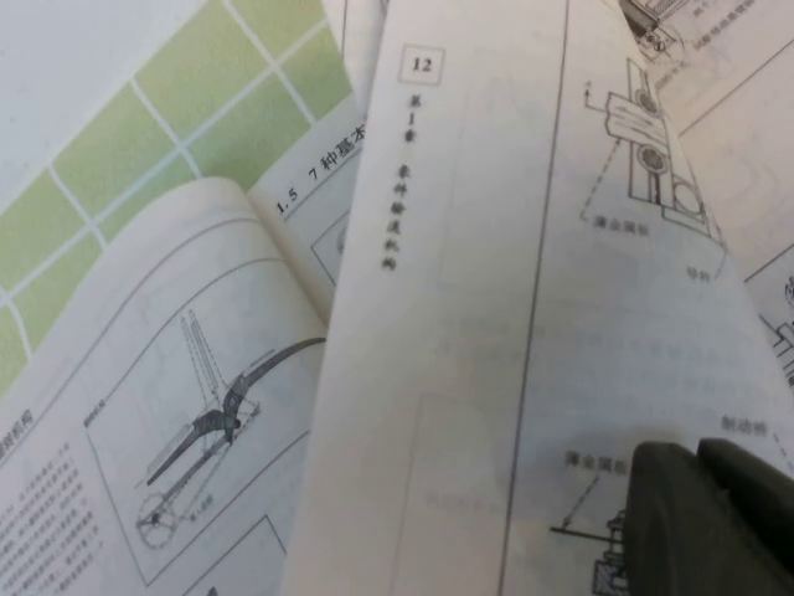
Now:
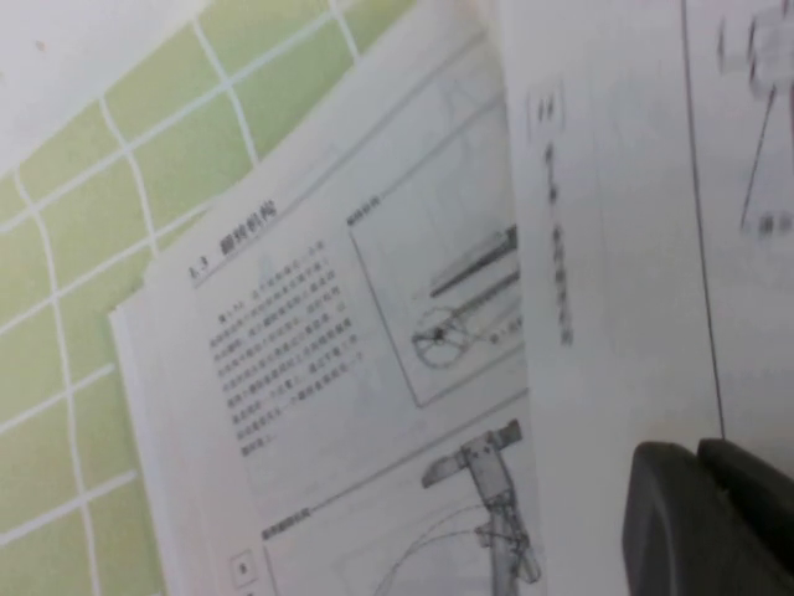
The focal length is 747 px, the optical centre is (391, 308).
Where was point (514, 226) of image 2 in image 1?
[196, 419]
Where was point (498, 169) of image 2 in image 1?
[182, 371]
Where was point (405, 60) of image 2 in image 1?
[112, 282]
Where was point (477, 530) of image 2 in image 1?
out of view
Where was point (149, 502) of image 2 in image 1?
out of view
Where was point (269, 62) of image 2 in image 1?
[36, 278]
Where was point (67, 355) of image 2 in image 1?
out of view
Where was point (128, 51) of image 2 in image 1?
out of view
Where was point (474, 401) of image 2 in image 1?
[184, 575]
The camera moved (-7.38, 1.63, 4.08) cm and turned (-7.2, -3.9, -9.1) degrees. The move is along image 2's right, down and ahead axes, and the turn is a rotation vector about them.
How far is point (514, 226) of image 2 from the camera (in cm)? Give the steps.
Same point in image 1: (196, 419)
Lens distortion: small
Corrected for the turn = (196, 419) rotated by (7.2, 3.9, 9.1) degrees = (243, 296)
Shift in x = 243 - 514 = -271 px
Pixels from centre = 243 - 391 = -148 px
Depth = (focal length × move right - pixels from centre × move ahead) / shift = (747 × (-7.38) - (-148) × 4.08) / (-271) = (-5512.86 - (-603.84)) / (-271) = -4909.02 / (-271) = 18.1 cm
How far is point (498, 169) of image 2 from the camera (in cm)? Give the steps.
Same point in image 1: (182, 371)
Lens distortion: small
Corrected for the turn = (182, 371) rotated by (7.2, 3.9, 9.1) degrees = (236, 248)
Shift in x = 236 - 498 = -262 px
Pixels from centre = 236 - 391 = -155 px
Depth = (focal length × move right - pixels from centre × move ahead) / shift = (747 × (-7.38) - (-155) × 4.08) / (-262) = (-5512.86 - (-632.4)) / (-262) = -4880.46 / (-262) = 18.6 cm
